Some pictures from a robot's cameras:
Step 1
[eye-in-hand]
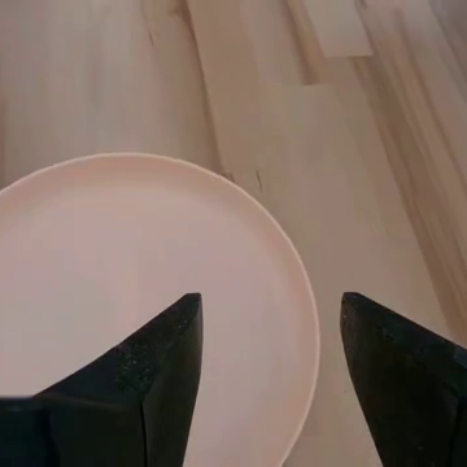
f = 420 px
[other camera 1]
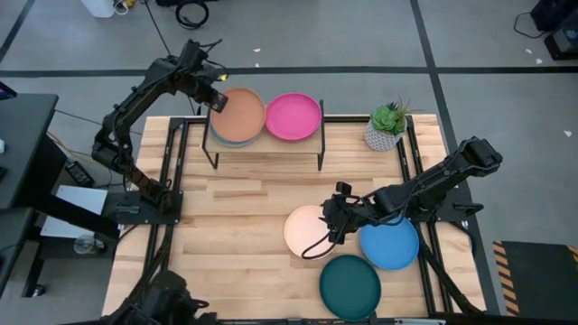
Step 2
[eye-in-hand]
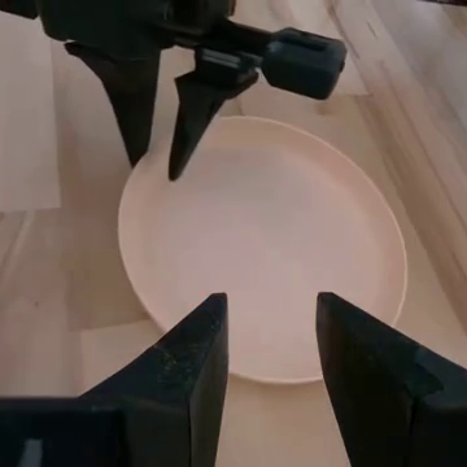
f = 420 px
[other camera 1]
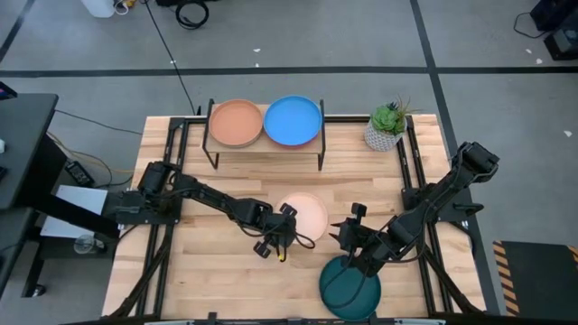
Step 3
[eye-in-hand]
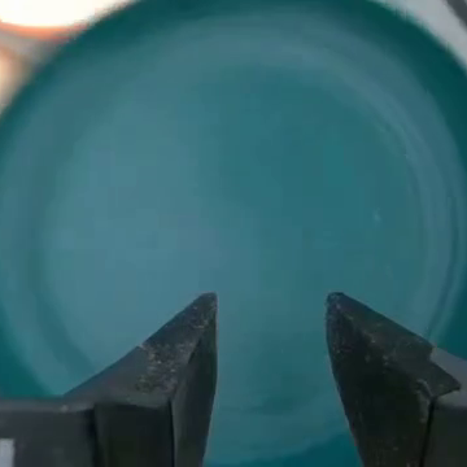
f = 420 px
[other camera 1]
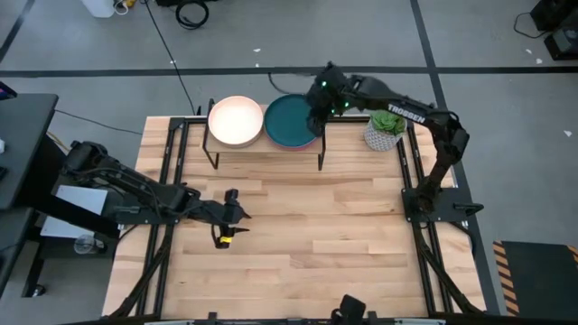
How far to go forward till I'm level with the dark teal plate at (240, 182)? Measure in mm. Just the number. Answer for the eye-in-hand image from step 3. 103
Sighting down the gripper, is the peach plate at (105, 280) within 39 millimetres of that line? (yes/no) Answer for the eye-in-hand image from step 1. No
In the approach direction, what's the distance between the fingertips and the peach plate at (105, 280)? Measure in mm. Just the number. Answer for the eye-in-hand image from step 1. 103
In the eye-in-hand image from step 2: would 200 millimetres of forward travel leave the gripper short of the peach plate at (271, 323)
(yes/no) No
